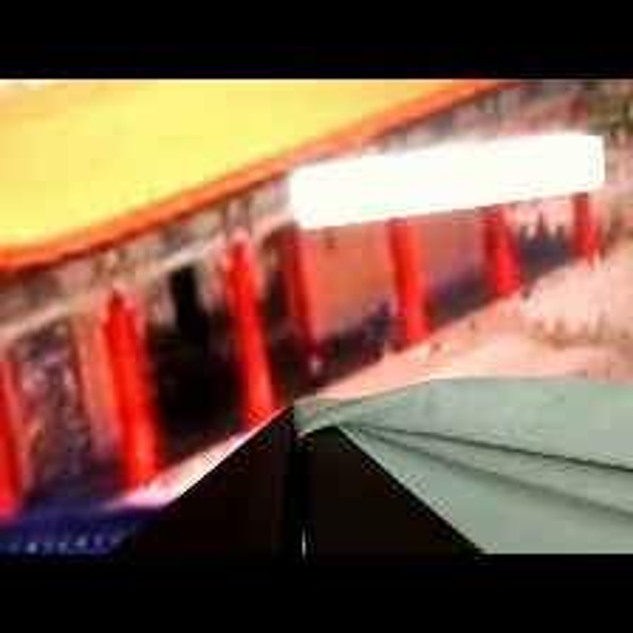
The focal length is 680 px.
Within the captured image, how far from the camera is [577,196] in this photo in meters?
0.281

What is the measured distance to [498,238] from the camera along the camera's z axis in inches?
10.95

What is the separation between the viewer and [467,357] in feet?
0.914

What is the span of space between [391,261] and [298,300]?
1.61 inches

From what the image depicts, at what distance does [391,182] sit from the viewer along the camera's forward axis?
271 mm

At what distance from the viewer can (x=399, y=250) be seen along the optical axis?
27.3cm

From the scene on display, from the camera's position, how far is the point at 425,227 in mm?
274

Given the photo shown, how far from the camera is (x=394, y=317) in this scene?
0.899 ft

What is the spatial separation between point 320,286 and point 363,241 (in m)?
0.025

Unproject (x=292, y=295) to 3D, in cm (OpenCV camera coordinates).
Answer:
(-0.1, -1.3, 26.8)

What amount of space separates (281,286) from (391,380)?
0.058 metres

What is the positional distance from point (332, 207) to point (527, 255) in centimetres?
8.4

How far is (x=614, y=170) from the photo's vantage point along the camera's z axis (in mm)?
283

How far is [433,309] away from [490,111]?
0.083 meters

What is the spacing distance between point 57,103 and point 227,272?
8.8 centimetres

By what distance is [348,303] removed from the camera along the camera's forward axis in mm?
271

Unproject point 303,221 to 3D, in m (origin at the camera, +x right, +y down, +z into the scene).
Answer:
(0.003, -0.042, 0.267)

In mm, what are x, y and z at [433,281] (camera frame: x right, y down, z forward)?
(56, -19, 275)
